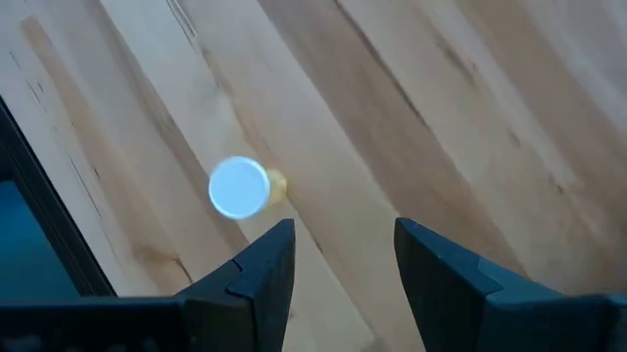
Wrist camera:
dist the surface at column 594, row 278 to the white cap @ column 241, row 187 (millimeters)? ~211 millimeters
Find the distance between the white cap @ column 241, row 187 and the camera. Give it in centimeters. ~14.2 centimeters
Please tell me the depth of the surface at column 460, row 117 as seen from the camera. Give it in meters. ~0.195 meters
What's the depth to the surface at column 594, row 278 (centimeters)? ~18.8 centimeters
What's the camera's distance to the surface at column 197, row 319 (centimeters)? ~3.7 centimeters
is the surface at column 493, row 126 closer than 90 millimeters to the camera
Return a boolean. false
